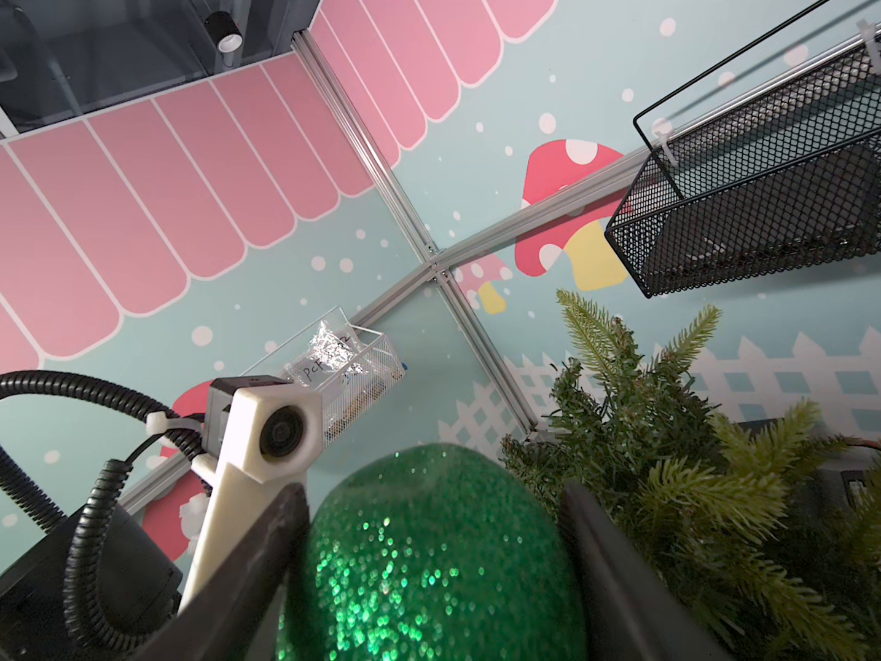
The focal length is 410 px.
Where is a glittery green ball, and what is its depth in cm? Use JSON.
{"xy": [432, 572], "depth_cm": 6.7}
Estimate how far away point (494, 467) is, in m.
0.086
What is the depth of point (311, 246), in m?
0.805
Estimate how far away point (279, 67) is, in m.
0.831
